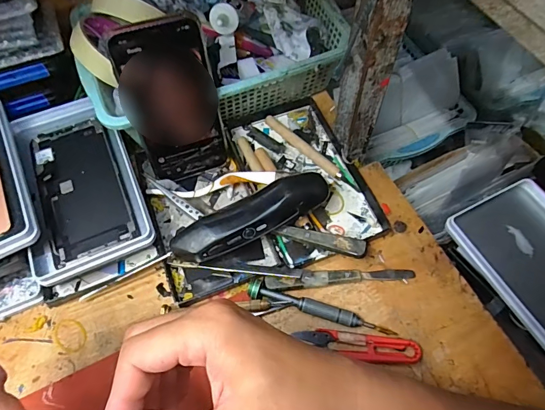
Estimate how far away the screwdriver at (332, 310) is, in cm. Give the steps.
Opposite edges: (248, 289), (397, 333)
Actual size across the line of sight ≈ 13.2 cm
Size in pixels = √((397 − 248)² + (333 − 289)²) = 155 px
Focal length ≈ 380 px
Depth = focal length × actual size / size in pixels = 380 × 13.2 / 155 = 32.4 cm
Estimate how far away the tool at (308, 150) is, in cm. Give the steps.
Opposite edges: (265, 118), (341, 176)
Actual size across the line of sight ≈ 10.2 cm
Size in pixels = √((341 − 265)² + (176 − 118)²) = 96 px
Depth = focal length × actual size / size in pixels = 380 × 10.2 / 96 = 40.4 cm
